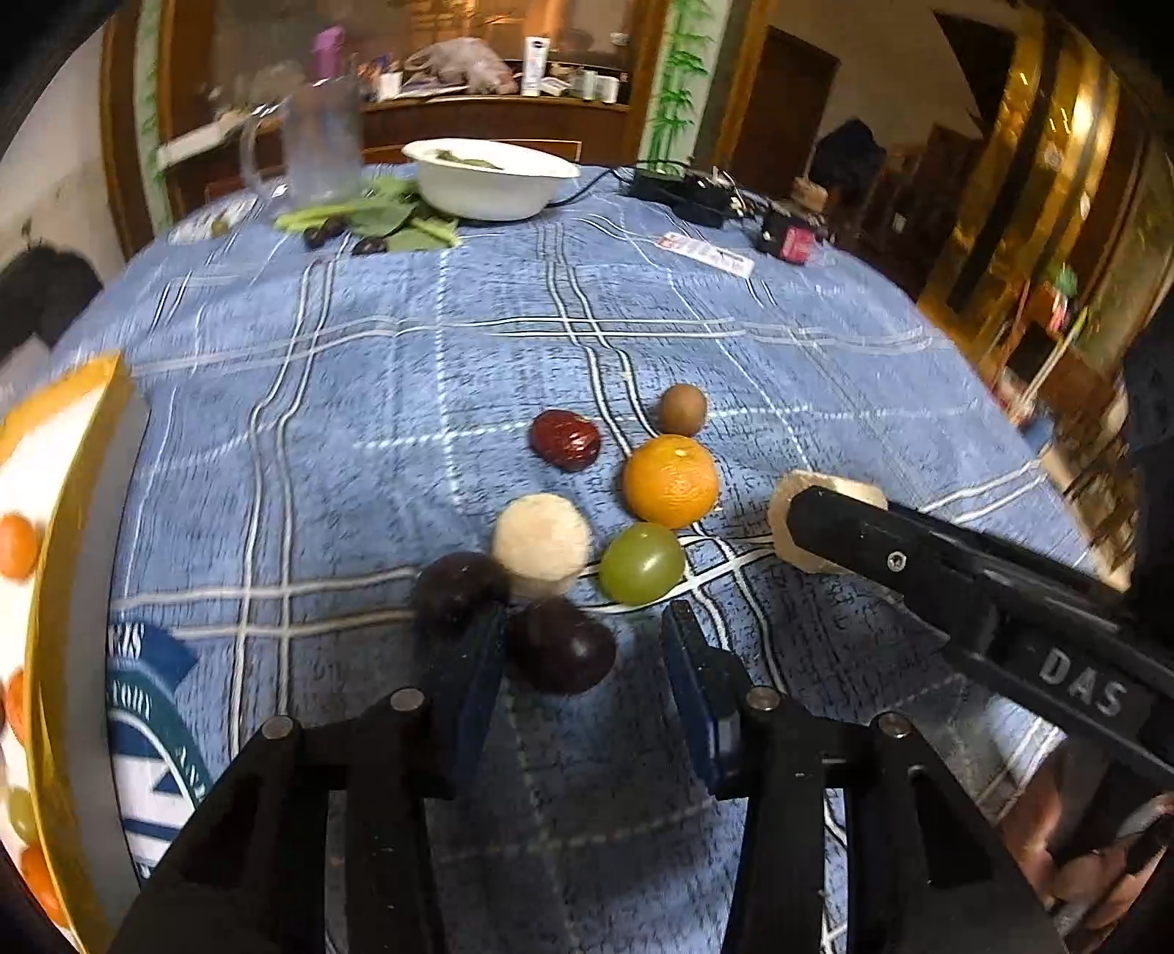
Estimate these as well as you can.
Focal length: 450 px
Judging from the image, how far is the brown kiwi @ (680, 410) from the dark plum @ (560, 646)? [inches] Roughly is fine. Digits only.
4
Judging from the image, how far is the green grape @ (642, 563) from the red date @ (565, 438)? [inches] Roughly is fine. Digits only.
2
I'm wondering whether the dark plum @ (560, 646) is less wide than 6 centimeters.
yep
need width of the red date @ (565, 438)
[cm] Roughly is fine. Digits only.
3
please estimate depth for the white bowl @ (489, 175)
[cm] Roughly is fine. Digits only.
26
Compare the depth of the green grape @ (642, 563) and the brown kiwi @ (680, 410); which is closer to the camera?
green grape
